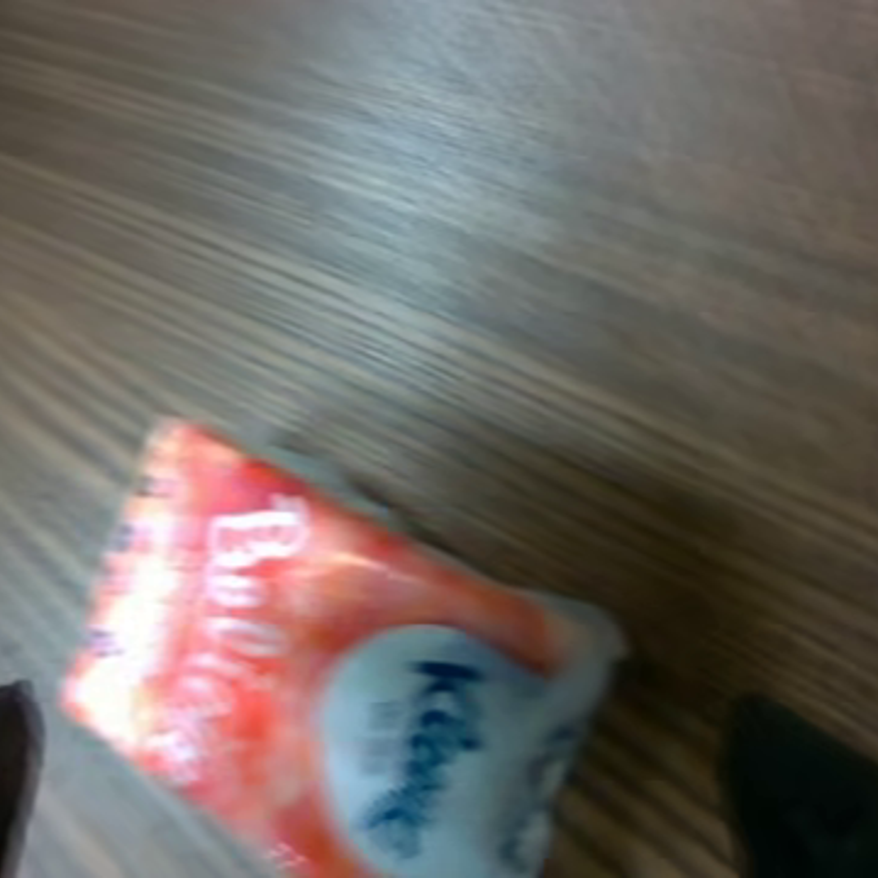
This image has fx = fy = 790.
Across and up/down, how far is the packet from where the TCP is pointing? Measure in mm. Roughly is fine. 3 to the left, 3 up
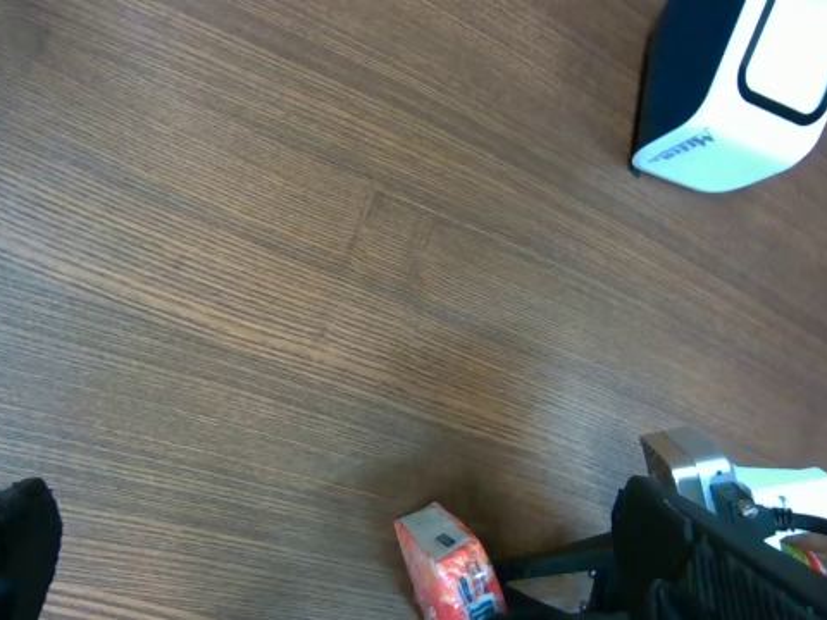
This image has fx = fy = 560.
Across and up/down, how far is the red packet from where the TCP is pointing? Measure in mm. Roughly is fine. 54 to the right, 150 down
